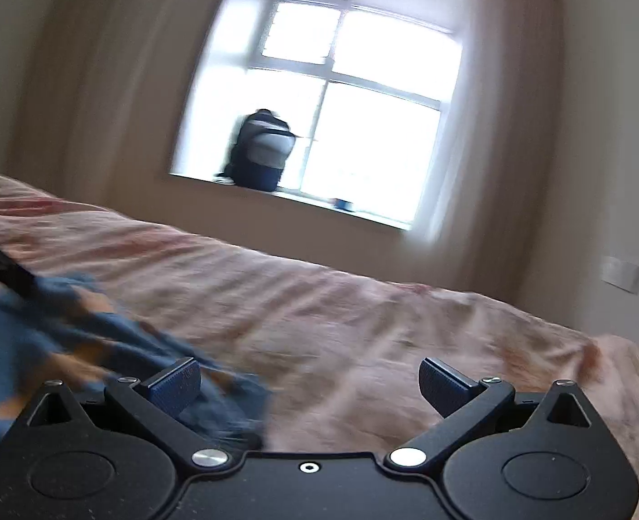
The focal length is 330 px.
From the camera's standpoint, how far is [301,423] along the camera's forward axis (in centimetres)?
20.4

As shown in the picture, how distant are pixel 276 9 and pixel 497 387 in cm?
301.4

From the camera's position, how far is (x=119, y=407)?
6.8cm

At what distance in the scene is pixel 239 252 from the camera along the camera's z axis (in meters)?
0.461

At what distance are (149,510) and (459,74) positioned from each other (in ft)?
5.972

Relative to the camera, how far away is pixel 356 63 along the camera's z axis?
2.222 m

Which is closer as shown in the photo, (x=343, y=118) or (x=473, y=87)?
(x=473, y=87)

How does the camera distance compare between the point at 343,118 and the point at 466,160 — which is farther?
the point at 343,118

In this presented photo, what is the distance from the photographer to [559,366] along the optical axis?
1.109ft

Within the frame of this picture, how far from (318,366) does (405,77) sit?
2490mm

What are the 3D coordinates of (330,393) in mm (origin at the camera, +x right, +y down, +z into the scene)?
(8, 98, 237)

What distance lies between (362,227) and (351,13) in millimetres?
1875

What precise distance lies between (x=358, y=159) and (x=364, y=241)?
0.921 metres

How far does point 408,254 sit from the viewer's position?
159.9 cm

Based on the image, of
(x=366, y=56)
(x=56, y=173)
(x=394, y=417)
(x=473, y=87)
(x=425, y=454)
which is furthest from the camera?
(x=366, y=56)

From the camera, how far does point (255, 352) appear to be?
0.264 m

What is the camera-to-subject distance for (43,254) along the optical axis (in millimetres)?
315

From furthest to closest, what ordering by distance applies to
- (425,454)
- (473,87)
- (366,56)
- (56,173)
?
(366,56), (56,173), (473,87), (425,454)

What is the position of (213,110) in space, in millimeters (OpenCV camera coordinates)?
(-662, -954, 1932)

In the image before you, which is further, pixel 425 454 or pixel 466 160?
pixel 466 160

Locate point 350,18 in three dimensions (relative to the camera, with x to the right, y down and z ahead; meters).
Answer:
(0.252, -1.904, 2.160)

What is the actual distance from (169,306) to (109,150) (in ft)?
5.762

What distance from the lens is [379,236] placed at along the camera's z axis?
1.611 metres
